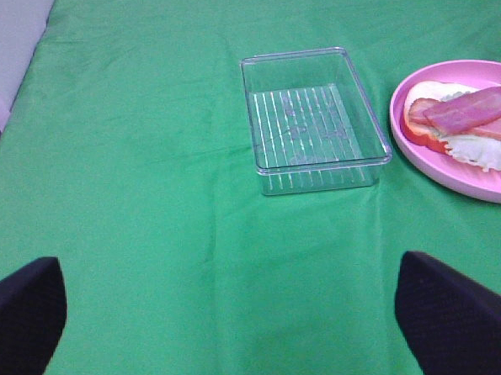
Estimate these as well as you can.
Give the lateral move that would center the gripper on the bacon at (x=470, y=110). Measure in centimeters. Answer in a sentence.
Laterally, the bacon at (x=470, y=110) lies away from the gripper tips by 25.9 cm to the right.
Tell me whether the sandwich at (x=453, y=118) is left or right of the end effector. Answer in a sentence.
From the hand's current position, the sandwich at (x=453, y=118) is to the right.
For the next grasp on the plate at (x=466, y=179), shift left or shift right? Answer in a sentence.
To bring the tool in line with the plate at (x=466, y=179), nudge it right.
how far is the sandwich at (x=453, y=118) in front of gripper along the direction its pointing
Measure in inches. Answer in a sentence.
For the fingertips to be even with the sandwich at (x=453, y=118), the arm must advance 13.2 in.
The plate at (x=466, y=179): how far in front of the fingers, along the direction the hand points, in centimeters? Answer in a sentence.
The gripper's remaining advance to be level with the plate at (x=466, y=179) is 29.4 cm.
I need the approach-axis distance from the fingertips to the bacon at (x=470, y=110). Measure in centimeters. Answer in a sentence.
Along the tool axis, the bacon at (x=470, y=110) sits beyond the tool tip by 33.3 cm.
